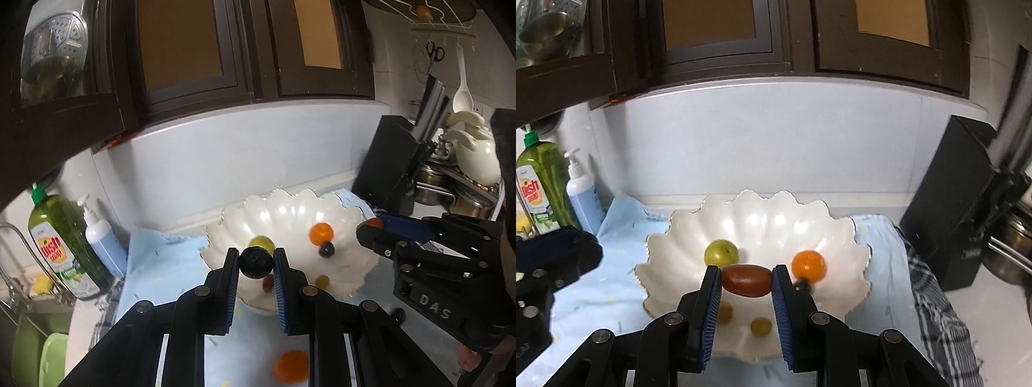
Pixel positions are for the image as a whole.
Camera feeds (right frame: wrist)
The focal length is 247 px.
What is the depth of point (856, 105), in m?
0.326
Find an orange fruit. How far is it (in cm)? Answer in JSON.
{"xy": [809, 265], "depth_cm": 29.5}
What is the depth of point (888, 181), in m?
0.384
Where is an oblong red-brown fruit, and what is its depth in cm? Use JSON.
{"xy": [747, 280], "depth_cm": 11.7}
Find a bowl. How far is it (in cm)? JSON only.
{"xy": [659, 246], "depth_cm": 32.0}
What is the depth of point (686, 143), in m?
0.390
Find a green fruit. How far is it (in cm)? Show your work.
Location: (721, 252)
Edges: (704, 253), (738, 253)
Span in pixels = 738 - 704 = 34 px
True span ~ 4.6 cm
Distance = focal length * true span / span in pixels = 247 * 4.6 / 34 = 33.4 cm
